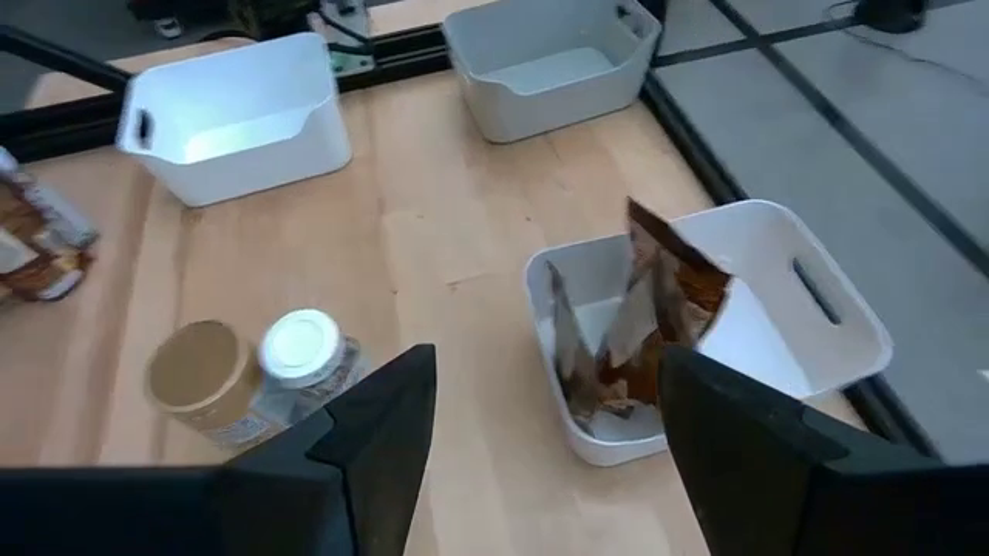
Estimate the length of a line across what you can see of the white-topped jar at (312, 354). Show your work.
Physical span ≈ 4.4 cm
Endpoints: (274, 379), (343, 335)
Span in the image = sqrt((343 - 274)^2 + (379 - 335)^2) = 82 px
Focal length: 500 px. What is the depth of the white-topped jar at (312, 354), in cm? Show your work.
Distance = focal length * physical span / span in the image = 500 * 4.4 / 82 = 26.8 cm
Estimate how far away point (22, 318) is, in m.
0.444
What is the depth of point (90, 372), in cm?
40.8
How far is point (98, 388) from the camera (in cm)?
40.0
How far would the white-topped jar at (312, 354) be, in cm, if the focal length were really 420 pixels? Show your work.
Distance = focal length * physical span / span in the image = 420 * 4.4 / 82 = 22.5 cm
